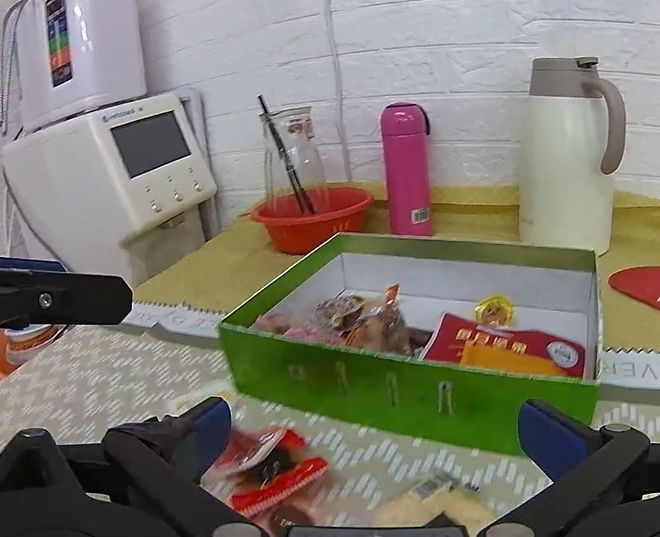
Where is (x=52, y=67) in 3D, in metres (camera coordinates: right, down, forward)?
(-0.522, -0.371, 0.692)

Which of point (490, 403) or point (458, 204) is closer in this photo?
point (490, 403)

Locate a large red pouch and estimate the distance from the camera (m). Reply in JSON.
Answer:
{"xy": [506, 346], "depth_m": 0.332}

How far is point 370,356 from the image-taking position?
289mm

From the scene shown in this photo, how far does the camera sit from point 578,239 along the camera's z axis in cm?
52.8

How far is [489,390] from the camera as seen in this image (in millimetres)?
255

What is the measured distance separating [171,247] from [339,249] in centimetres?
45.0

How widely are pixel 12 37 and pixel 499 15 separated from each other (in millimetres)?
832

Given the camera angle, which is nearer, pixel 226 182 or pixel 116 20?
pixel 116 20

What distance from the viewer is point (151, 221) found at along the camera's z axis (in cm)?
73.4

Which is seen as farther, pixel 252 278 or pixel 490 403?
pixel 252 278

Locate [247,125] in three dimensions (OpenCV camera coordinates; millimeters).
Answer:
(-154, -262, 820)

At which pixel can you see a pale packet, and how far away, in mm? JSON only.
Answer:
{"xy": [437, 504], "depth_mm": 231}

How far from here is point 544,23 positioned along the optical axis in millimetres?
540

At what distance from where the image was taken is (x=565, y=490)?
0.062m

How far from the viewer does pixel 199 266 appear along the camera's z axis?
69.0cm

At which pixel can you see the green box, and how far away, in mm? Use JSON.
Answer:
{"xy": [407, 386], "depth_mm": 285}

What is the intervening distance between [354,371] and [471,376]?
0.080 meters

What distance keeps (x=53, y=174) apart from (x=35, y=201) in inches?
4.55

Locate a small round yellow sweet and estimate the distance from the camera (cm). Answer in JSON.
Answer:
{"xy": [493, 310], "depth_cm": 41.3}

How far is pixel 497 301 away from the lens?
1.366 ft

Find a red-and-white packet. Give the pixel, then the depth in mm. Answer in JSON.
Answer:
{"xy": [275, 479], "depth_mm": 273}
